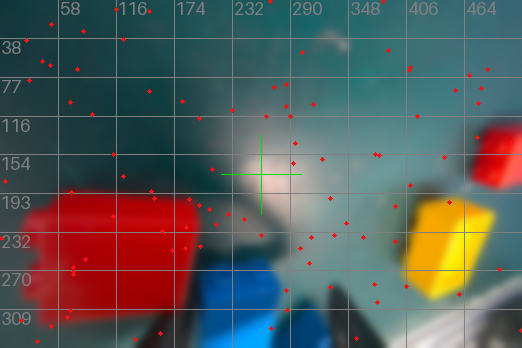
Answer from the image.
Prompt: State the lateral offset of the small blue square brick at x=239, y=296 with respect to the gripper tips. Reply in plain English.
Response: 0.7 centimeters left.

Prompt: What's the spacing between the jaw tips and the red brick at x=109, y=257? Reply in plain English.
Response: Looks like 5.7 centimeters.

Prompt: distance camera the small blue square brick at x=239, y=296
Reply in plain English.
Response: It's roughly 8.4 centimeters from the lens.

